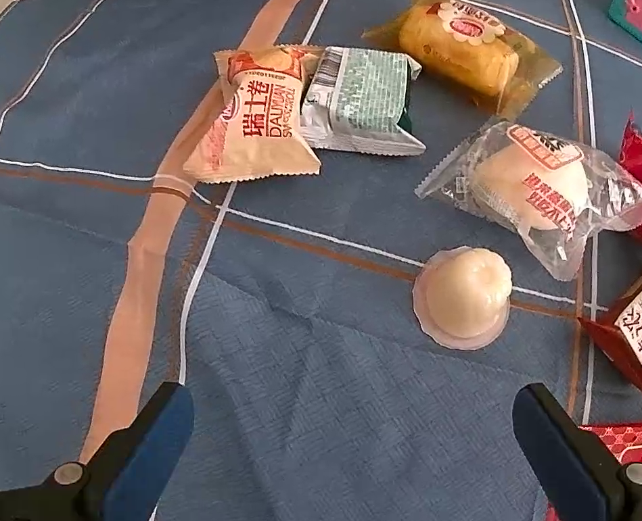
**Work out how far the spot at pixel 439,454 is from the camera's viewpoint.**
The camera is separated from the spot at pixel 439,454 by 162 millimeters.

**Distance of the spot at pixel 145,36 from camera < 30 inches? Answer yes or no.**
yes

